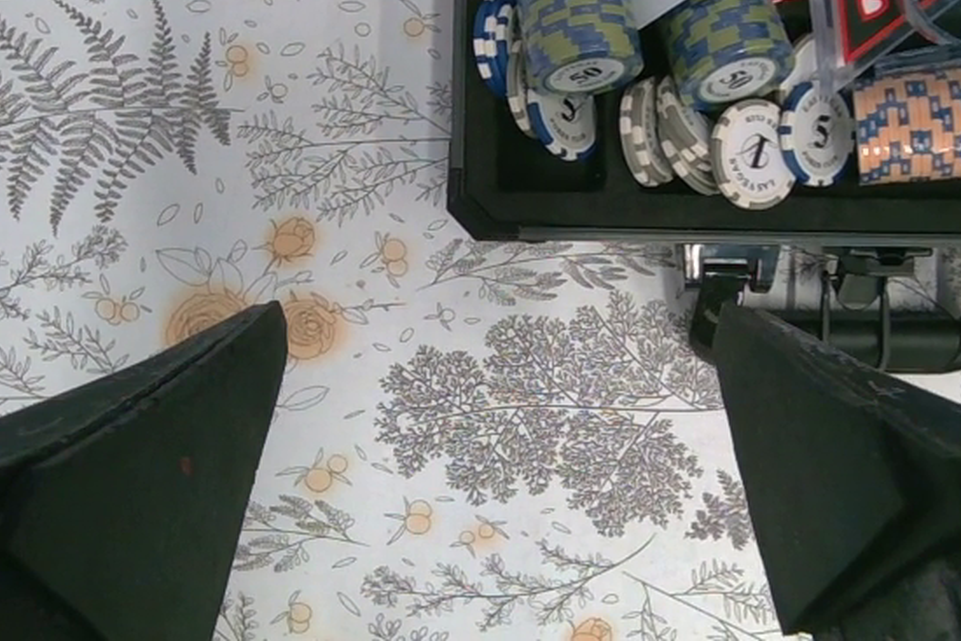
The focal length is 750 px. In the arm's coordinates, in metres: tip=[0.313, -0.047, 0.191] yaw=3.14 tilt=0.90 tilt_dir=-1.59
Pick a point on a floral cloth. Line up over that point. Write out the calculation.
Floral cloth: pixel (200, 133)
Where the gripper would land: (500, 283)
Gap right in the picture ≈ -0.131 m
Gap up in the picture ≈ 0.065 m
Picture right, in the arm's axes = (cos(yaw), sin(yaw)) = (cos(3.14), sin(3.14)) = (-1.000, 0.002)
Picture up, in the arm's axes = (-sin(yaw), cos(yaw)) = (-0.002, -1.000)
Move = gap right × picture right + gap up × picture up = -0.131 × (-1.000, 0.002) + 0.065 × (-0.002, -1.000) = (0.131, -0.065) m
Goal = tip + move = (0.313, -0.047) + (0.131, -0.065) = (0.444, -0.112) m
Length of the move = √(0.131² + (-0.065)²) = 0.146 m
Lined up before the move (within 0.02 m)? 0.146 ≥ 0.02, so no
